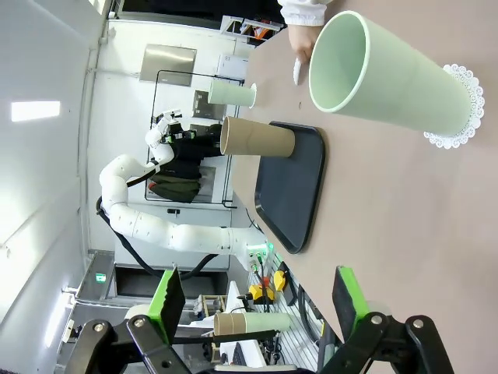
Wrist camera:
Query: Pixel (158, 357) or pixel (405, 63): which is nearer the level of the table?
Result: pixel (405, 63)
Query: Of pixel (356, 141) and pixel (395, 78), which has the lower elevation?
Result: pixel (356, 141)
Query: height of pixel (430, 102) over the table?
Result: about 8.1cm
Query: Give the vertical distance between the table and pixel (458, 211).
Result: about 0.0cm
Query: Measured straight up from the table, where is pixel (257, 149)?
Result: about 8.5cm
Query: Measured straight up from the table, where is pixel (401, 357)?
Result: about 19.4cm
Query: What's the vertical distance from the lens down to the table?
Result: about 27.7cm
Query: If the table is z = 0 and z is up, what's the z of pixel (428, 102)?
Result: about 8.3cm
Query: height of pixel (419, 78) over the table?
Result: about 10.4cm
